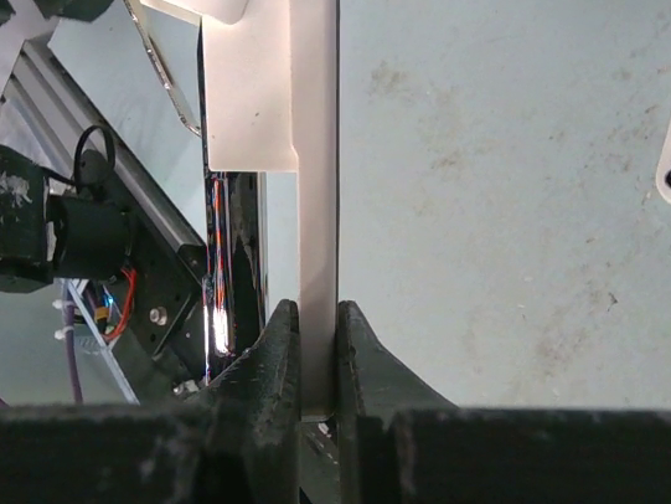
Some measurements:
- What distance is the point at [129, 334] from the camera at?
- 42.5 centimeters.
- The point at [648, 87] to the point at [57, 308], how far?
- 48.8 centimeters.
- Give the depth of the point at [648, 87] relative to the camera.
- 23.8 centimeters.
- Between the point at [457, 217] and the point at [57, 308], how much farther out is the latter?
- 20.7 centimeters.
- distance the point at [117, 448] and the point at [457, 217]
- 26.4 centimeters.
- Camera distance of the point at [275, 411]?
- 7.7 centimeters.
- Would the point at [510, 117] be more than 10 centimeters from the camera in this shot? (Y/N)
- Y.
